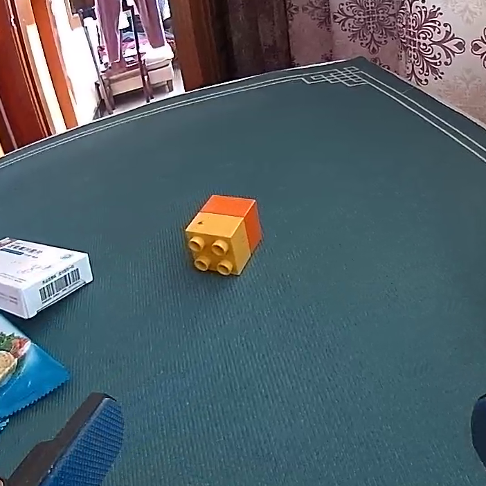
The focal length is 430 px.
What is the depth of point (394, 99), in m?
0.45
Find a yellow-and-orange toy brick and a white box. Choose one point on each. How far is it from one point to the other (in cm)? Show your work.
Yellow-and-orange toy brick: at (226, 233), depth ≈ 24.5 cm
White box: at (18, 277), depth ≈ 22.7 cm
Offset across the image ≈ 13.7 cm
Depth offset = 24.5 - 22.7 = 1.8 cm
Total distance = sqrt(offset across the image^2 + depth offset^2) = sqrt(13.7^2 + 1.8^2) = 13.8 cm
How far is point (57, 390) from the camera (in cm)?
20.8
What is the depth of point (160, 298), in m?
0.26
